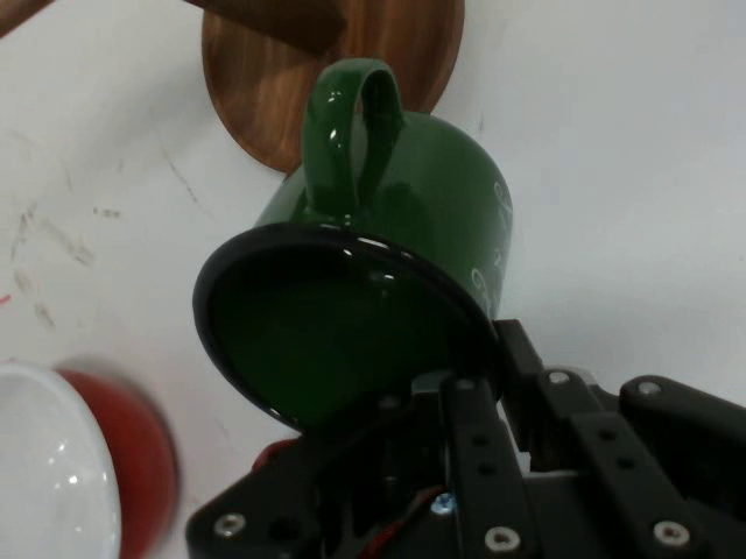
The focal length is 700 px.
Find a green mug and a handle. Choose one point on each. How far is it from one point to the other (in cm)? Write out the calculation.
Green mug: at (381, 214), depth ~ 16.8 cm
Handle: at (332, 168), depth ~ 15.8 cm
Gap across the image ~ 1.5 cm
Depth gap = 16.8 - 15.8 = 1.0 cm
Straight-line distance = sqrt(gap across the image**2 + depth gap**2) = sqrt(1.5**2 + 1.0**2) = 1.8 cm
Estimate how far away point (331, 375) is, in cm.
22.8
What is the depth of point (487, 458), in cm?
11.5
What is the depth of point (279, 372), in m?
0.22
